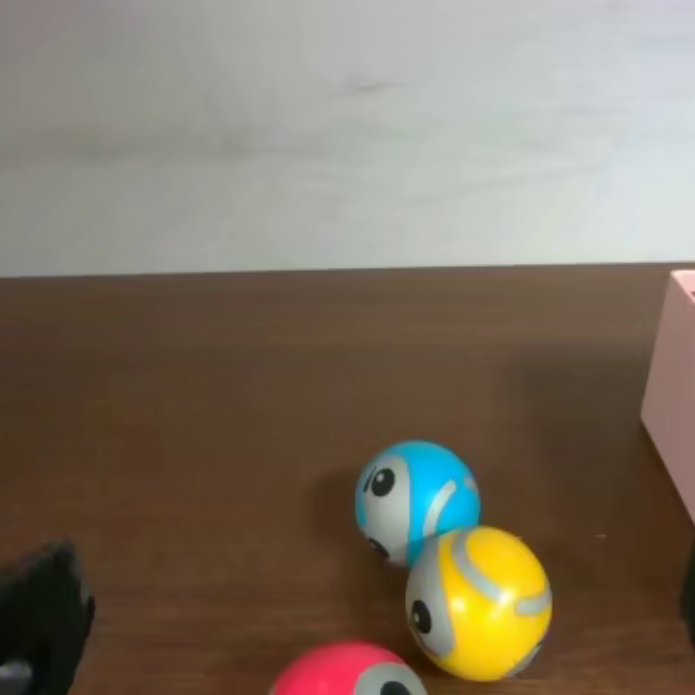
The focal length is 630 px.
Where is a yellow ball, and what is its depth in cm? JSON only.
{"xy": [477, 585], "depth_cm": 23.2}
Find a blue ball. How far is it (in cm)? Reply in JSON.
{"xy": [417, 495], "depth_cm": 27.6}
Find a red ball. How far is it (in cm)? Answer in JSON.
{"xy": [344, 667], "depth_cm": 20.3}
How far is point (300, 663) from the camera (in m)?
0.209
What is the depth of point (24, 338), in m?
0.523
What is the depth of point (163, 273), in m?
0.634
